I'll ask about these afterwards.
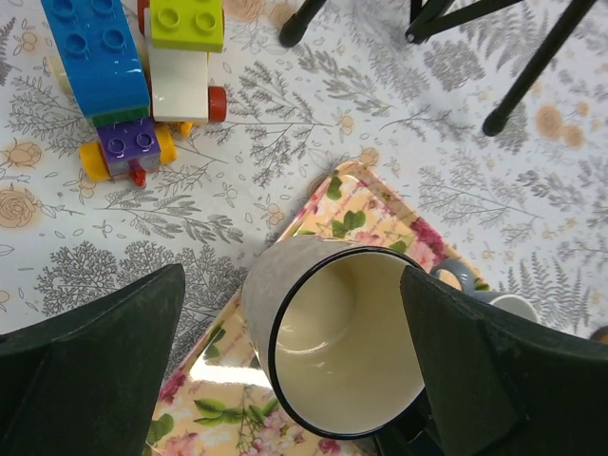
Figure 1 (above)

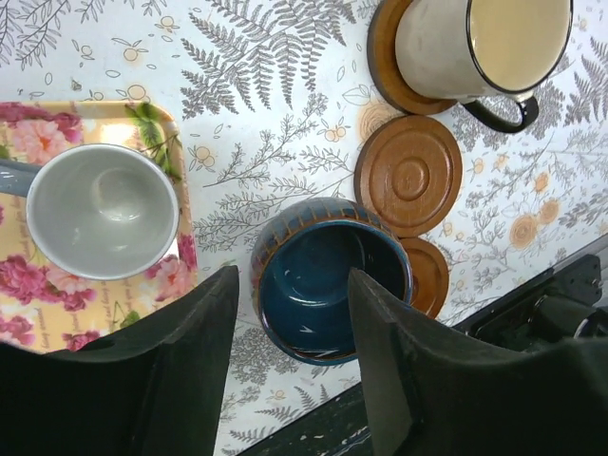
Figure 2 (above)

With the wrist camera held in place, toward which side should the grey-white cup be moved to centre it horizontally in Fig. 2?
right
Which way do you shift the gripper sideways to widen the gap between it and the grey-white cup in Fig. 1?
left
